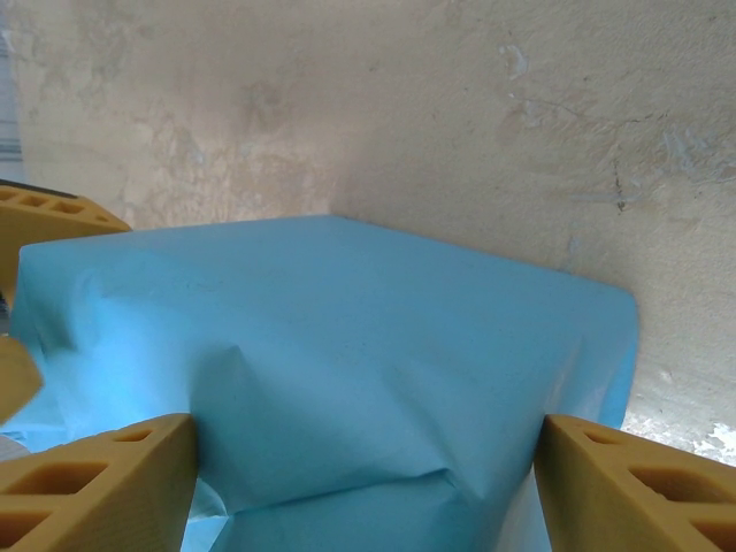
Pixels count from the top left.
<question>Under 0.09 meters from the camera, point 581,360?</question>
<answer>no</answer>
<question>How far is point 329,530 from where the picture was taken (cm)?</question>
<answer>7.7 centimeters</answer>
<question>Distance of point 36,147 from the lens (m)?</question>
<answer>0.481 meters</answer>
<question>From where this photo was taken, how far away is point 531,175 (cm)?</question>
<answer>18.6 centimeters</answer>
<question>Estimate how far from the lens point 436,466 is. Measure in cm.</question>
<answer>7.4 centimeters</answer>
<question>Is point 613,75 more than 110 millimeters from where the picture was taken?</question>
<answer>yes</answer>
